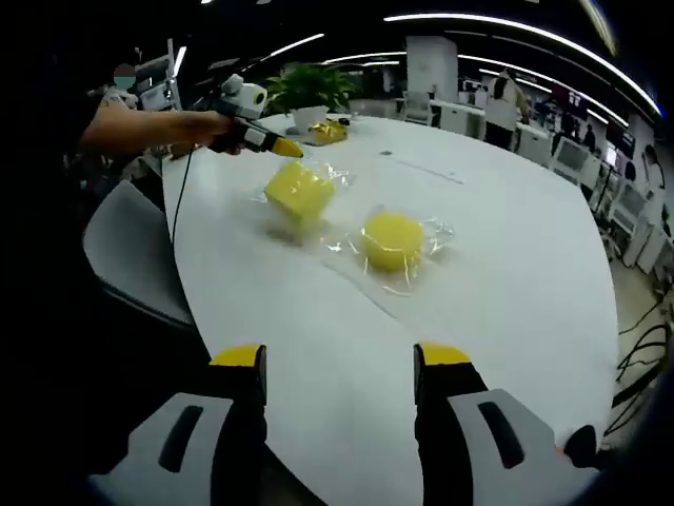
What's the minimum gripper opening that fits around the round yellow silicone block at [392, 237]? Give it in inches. ~2.9 in.
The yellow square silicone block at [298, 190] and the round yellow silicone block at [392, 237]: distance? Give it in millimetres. ~160 mm.
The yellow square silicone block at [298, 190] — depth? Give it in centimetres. ~32.8 cm.
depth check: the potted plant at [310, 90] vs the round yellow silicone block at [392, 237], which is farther The potted plant.
